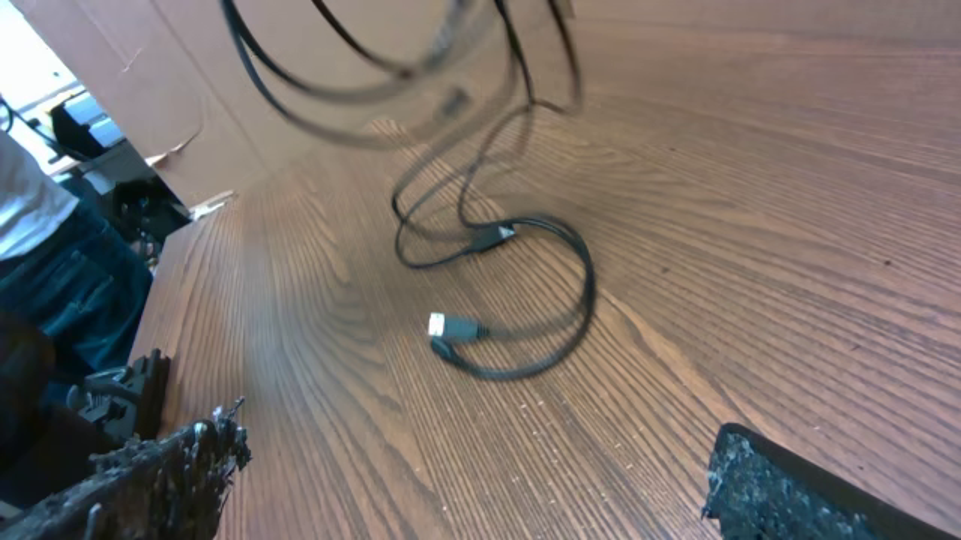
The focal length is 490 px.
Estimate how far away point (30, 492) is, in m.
0.314
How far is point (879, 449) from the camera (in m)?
0.212
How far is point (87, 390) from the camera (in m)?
0.411
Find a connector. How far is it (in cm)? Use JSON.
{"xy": [458, 330], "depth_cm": 35.9}
